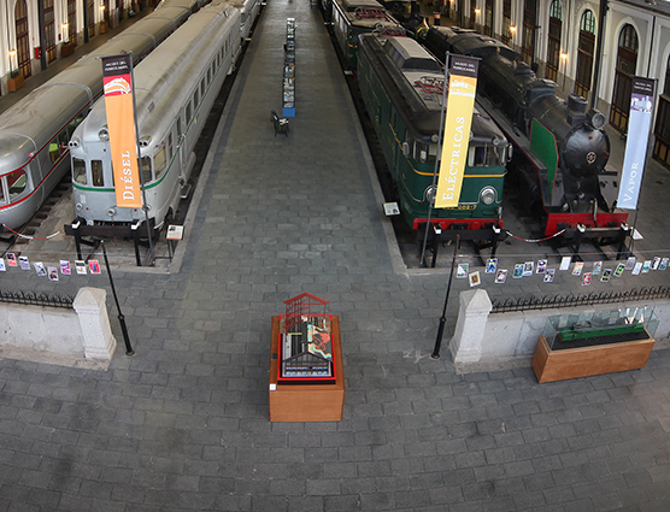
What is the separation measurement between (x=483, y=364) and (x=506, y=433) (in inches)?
68.2

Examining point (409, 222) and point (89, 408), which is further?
point (409, 222)

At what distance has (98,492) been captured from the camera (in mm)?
9805

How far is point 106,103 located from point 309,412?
7.51 m

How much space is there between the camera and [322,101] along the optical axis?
92.9 feet

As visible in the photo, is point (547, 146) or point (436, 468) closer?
point (436, 468)

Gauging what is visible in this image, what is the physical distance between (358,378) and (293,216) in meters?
6.77

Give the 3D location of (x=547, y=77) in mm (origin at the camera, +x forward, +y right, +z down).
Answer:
(31736, 10681, -9025)

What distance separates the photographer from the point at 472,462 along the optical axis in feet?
35.4

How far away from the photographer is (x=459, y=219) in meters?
15.7

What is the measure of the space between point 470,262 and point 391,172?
4315 mm

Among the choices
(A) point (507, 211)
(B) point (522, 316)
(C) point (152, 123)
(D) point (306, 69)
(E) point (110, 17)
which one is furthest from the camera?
(E) point (110, 17)

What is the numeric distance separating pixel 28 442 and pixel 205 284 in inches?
208

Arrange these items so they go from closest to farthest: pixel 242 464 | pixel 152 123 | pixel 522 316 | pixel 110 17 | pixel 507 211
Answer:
pixel 242 464 → pixel 522 316 → pixel 152 123 → pixel 507 211 → pixel 110 17

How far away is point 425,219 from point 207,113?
12008 mm

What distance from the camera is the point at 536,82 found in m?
18.5

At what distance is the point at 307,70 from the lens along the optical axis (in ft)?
111

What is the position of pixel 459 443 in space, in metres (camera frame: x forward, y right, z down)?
(11.11, 2.11, 3.19)

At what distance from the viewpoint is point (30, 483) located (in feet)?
32.2

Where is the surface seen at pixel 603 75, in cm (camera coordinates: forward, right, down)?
(2560, 1079, -733)

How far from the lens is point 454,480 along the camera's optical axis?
10.4m

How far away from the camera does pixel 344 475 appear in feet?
34.1

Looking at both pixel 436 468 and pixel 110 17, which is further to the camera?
pixel 110 17
